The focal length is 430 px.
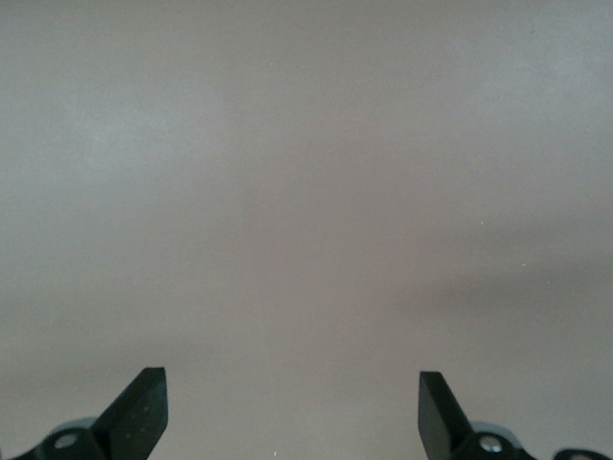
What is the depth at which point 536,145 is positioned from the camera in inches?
20.74

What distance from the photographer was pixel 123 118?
1.793ft

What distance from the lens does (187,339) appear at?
58.7 centimetres

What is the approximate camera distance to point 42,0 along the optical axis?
52.9 cm

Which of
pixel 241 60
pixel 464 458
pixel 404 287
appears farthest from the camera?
pixel 404 287

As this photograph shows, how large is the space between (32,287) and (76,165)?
177 millimetres

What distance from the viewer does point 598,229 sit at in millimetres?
538

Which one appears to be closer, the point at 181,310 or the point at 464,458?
the point at 464,458

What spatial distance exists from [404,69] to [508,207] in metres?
0.22

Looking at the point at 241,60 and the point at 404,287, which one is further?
the point at 404,287

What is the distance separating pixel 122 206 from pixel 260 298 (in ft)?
0.70

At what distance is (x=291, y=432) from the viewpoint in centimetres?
60.1

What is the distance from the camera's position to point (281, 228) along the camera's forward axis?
1.832 feet

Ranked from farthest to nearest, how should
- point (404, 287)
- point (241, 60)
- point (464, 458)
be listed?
point (404, 287) → point (241, 60) → point (464, 458)

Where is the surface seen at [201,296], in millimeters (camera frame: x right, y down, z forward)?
(-139, 87, 577)

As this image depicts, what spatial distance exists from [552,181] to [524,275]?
4.95 inches

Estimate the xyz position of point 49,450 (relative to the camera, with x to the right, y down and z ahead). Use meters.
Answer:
(-0.061, 0.052, 0.105)

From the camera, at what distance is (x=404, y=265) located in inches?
21.98

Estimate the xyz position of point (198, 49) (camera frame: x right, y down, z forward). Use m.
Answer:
(-0.133, -0.222, 0.529)

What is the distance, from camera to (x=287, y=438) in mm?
602

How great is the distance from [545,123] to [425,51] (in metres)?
0.18

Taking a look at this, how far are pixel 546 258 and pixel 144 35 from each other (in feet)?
1.91
